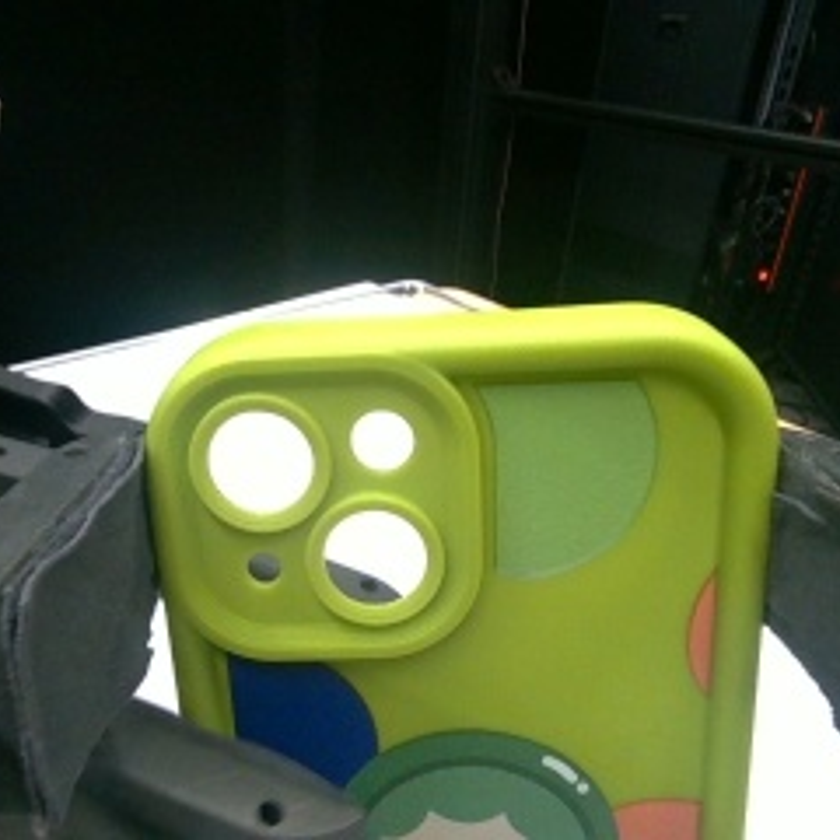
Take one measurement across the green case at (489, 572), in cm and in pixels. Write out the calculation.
Physical size ≈ 7.1 cm
Endpoints: (162, 572), (761, 572)
Size in pixels = 761 − 162 = 599 px
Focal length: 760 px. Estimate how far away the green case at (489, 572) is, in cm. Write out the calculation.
Distance = focal length × physical size / size in pixels = 760 × 7.1 / 599 = 9.0 cm
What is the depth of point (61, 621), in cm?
6.7
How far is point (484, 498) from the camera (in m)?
0.089
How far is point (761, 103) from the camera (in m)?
1.510
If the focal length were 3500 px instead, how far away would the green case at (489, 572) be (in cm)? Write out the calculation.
Distance = focal length × physical size / size in pixels = 3500 × 7.1 / 599 = 41.5 cm
